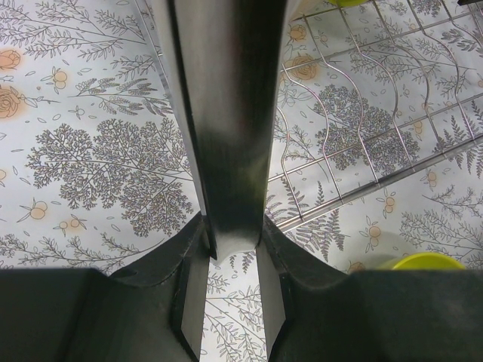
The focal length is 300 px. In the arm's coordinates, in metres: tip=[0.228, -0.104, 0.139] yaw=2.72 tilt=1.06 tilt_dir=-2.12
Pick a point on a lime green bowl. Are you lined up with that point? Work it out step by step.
Lime green bowl: at (421, 260)
Spot straight below the gripper: (232, 219)
Gap right in the image ≈ 0.183 m
Gap up in the image ≈ -0.029 m
Image right, in the arm's axes = (cos(yaw), sin(yaw)) = (cos(2.72), sin(2.72)) = (-0.912, 0.409)
Image up, in the arm's axes = (-sin(yaw), cos(yaw)) = (-0.409, -0.912)
Move = gap right * image right + gap up * image up = 0.183 * (-0.912, 0.409) + (-0.029) * (-0.409, -0.912) = (-0.155, 0.101) m
New position = tip + move = (0.228, -0.104) + (-0.155, 0.101) = (0.073, -0.003) m
Length of the move = sqrt((-0.155)^2 + 0.101^2) = 0.185 m
Lined up (within 0.02 m)? 0.185 >= 0.02, so no
